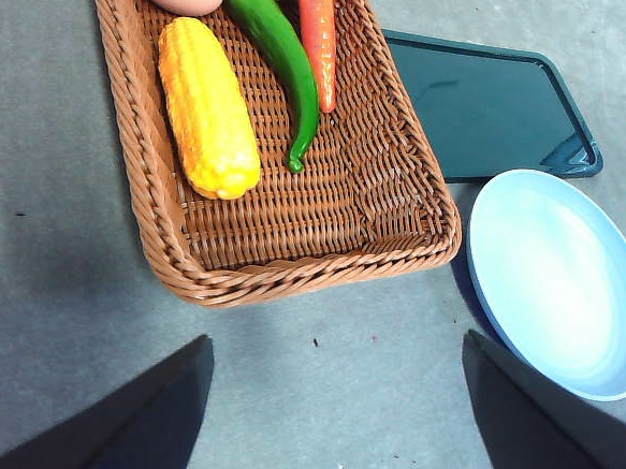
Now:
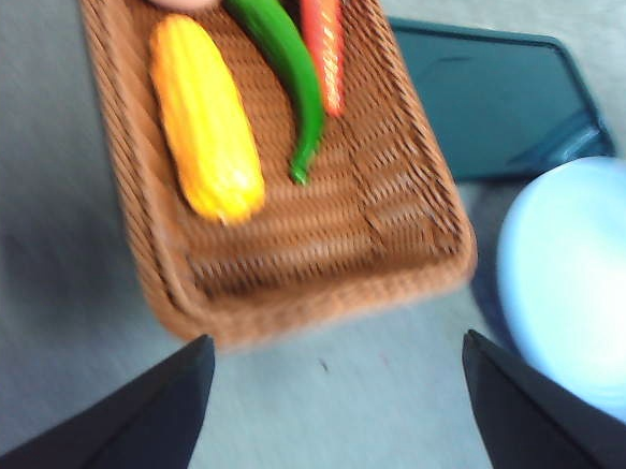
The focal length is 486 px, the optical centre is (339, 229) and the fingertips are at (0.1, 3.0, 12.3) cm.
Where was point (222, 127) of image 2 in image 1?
[224, 112]
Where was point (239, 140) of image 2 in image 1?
[240, 124]
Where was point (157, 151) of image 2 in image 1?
[162, 138]
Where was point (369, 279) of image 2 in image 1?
[362, 257]
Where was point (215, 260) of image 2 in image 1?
[213, 238]
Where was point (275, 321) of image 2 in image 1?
[272, 289]
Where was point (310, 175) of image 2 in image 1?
[306, 166]
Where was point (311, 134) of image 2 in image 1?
[308, 129]
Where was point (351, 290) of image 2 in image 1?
[345, 266]
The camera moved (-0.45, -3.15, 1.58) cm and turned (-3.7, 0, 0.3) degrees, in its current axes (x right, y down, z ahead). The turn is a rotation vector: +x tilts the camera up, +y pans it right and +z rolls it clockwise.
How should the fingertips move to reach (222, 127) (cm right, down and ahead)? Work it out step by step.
Same point in image 1: (224, 112)
Lens distortion: small
With the camera's turn undone = (224, 112) rotated by (3.7, 0, -0.3) degrees = (221, 79)
Parallax in y = 79 - 127 = -48 px
Pixels from centre = 79 - 229 = -150 px
Depth = (focal length · move down - pixels from centre · move ahead) / parallax = (486 · (-3.15) - (-150) · 1.58) / (-48) = (-1530.9 - (-237)) / (-48) = -1293.9 / (-48) = 27.0 cm
Right of the camera = (x - centre x) · depth / focal length = (222 - 339) · 27.0 / 486 = -6.5 cm
Down from the camera = (y - centre y) · depth / focal length = (127 - 229) · 27.0 / 486 = -5.7 cm
From the fingertips = (right, down, depth) - fingertips = (-6.5, -5.7, 27.0) - (0.1, 3.0, 12.3) = (-6.6, -8.7, 14.7) cm
If I closed now, would that point be between the fingertips? no
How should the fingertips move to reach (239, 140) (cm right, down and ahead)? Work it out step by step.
Same point in image 1: (240, 124)
Lens distortion: small
With the camera's turn undone = (240, 124) rotated by (3.7, 0, -0.3) degrees = (238, 91)
Parallax in y = 91 - 140 = -49 px
Pixels from centre = 91 - 229 = -138 px
Depth = (focal length · move down - pixels from centre · move ahead) / parallax = (486 · (-3.15) - (-138) · 1.58) / (-49) = (-1530.9 - (-218.04)) / (-49) = -1312.86 / (-49) = 26.8 cm
Right of the camera = (x - centre x) · depth / focal length = (239 - 339) · 26.8 / 486 = -5.5 cm
Down from the camera = (y - centre y) · depth / focal length = (140 - 229) · 26.8 / 486 = -4.9 cm
From the fingertips = (right, down, depth) - fingertips = (-5.5, -4.9, 26.8) - (0.1, 3.0, 12.3) = (-5.6, -7.9, 14.5) cm
If I closed now, would that point be between the fingertips? no
